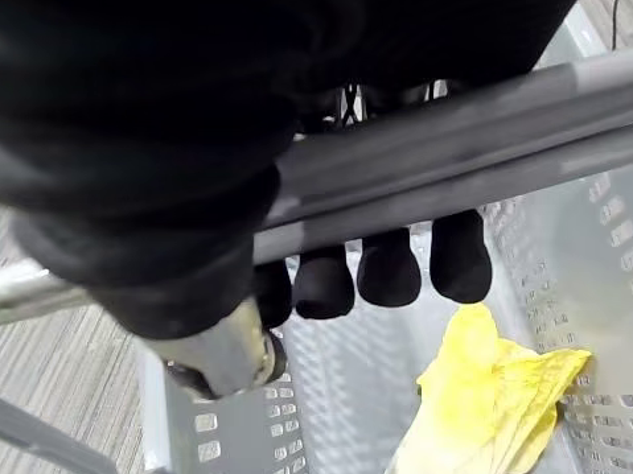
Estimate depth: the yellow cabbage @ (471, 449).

Estimated at 12.3 in.

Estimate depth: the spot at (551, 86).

Estimated at 2.8 in.

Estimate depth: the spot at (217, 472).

Estimated at 8.3 in.

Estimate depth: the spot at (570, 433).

Estimated at 12.2 in.

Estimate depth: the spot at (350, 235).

Estimated at 3.8 in.

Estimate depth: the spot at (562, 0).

Estimated at 2.5 in.

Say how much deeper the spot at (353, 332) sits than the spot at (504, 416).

4.1 in.

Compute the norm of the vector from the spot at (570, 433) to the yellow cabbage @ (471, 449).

Somewhere around 3.1 in.

